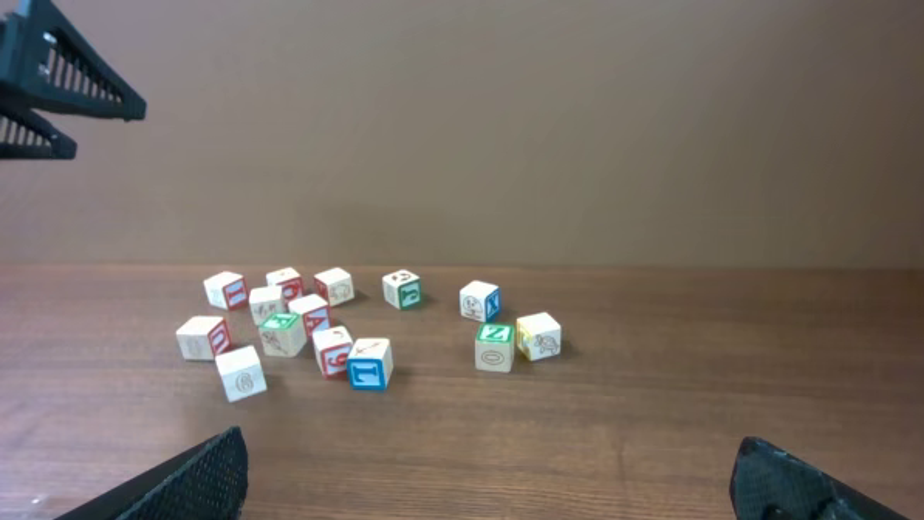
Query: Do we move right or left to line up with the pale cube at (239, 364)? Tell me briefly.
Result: Left for the pale cube at (239, 364).
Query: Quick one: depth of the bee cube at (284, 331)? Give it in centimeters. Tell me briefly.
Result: Roughly 45.4 cm from the viewpoint.
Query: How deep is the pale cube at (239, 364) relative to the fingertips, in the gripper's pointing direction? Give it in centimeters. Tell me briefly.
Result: Around 26.2 cm forward.
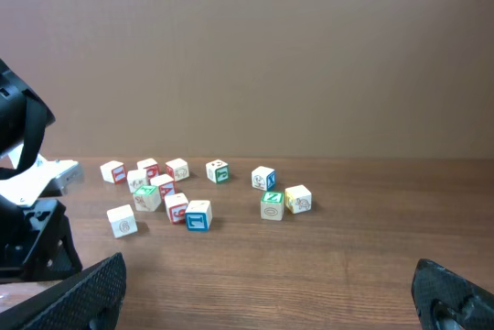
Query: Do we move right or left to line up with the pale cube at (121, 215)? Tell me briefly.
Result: Left for the pale cube at (121, 215).
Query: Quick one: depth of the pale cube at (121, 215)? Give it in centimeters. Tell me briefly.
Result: Roughly 40.1 cm from the viewpoint.
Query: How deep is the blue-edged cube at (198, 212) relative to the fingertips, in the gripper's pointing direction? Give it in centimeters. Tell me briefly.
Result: Around 27.2 cm forward.
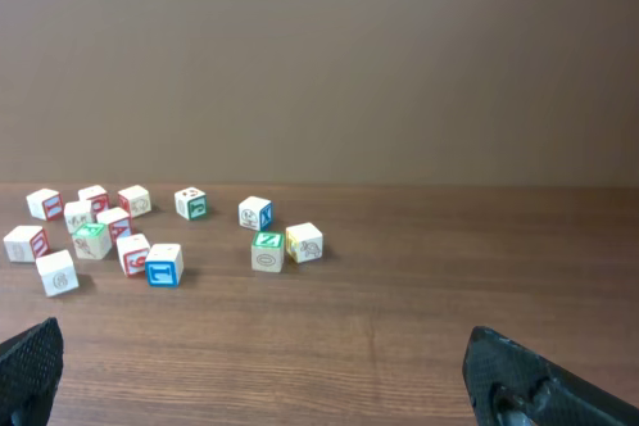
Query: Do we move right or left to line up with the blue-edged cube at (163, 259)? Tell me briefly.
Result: Left for the blue-edged cube at (163, 259).
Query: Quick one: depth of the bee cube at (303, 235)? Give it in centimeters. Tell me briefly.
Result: Roughly 44.8 cm from the viewpoint.
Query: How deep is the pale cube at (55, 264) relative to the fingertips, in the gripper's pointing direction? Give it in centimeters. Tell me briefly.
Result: Around 26.4 cm forward.
